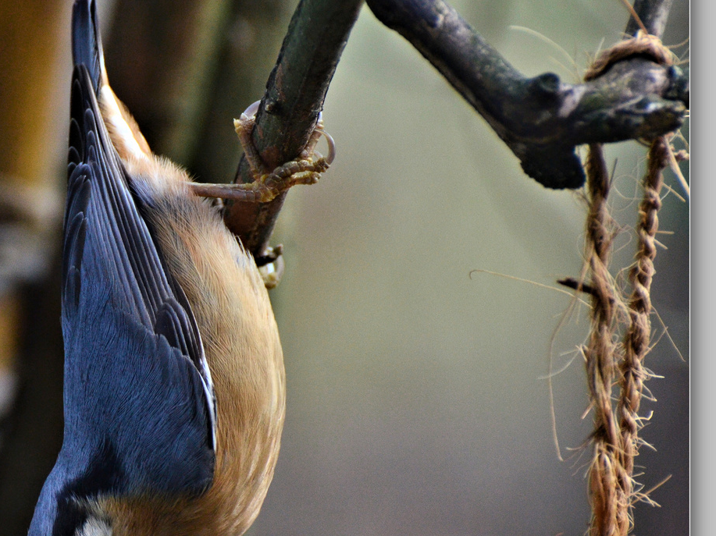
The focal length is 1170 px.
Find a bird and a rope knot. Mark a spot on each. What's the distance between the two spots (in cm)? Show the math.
Bird: pixel (149, 375), depth ≈ 23.2 cm
Rope knot: pixel (629, 51), depth ≈ 17.9 cm
Offset in the image plane ≈ 9.4 cm
Depth offset = 23.2 - 17.9 = 5.3 cm
Total distance = √(offset in the image plane² + depth offset²) = √(9.4² + 5.3²) = 10.8 cm
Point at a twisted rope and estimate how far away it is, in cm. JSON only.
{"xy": [606, 330], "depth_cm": 19.9}
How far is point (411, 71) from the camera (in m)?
0.278
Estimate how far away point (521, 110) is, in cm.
17.6
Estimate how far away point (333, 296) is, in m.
0.302
